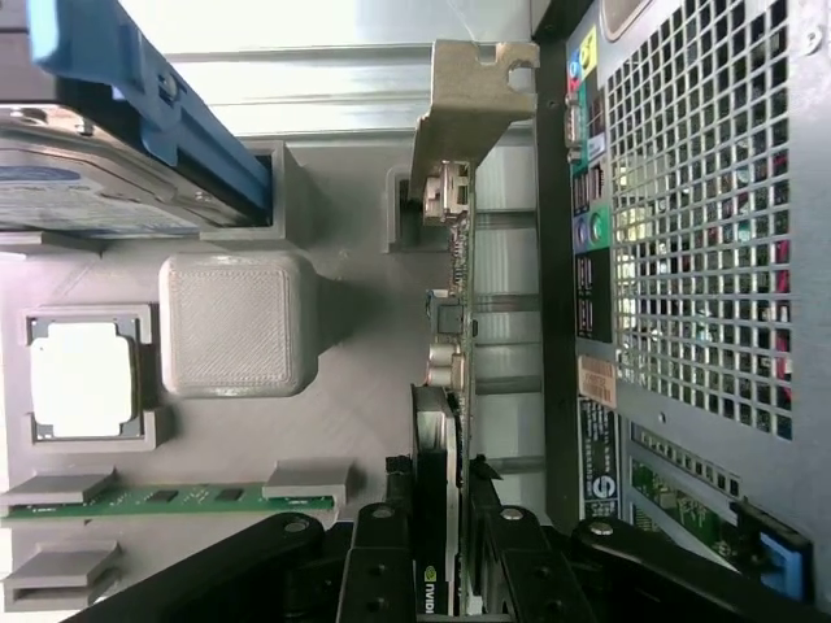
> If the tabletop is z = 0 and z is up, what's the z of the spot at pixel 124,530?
0.000 m.
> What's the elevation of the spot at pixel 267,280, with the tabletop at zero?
0.144 m.
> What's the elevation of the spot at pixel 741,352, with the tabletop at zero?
0.127 m.
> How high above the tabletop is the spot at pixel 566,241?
0.017 m.
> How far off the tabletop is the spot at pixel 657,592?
0.160 m.
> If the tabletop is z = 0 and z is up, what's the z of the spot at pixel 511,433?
0.000 m.
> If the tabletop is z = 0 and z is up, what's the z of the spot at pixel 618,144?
0.064 m.
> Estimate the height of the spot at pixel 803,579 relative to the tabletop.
0.146 m.
